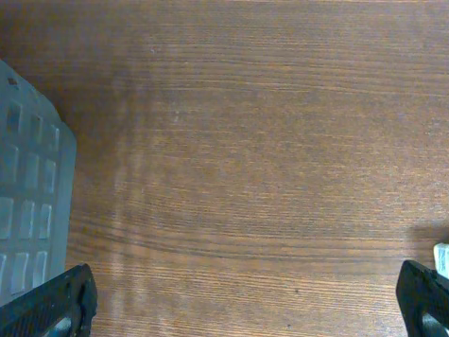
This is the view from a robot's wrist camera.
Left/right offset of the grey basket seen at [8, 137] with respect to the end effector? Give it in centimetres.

left by 16.8

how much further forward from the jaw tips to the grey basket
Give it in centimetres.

13.0

